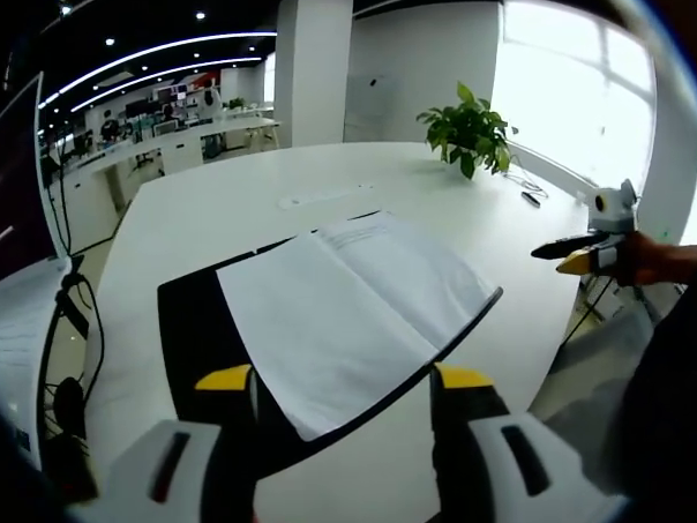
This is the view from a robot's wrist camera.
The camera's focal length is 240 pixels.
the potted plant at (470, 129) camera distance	72.6 cm
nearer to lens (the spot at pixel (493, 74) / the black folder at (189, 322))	The black folder at (189, 322)
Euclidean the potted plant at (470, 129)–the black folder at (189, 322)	99.1 cm
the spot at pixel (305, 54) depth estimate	195.7 cm
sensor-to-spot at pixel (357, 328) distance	29.0 cm
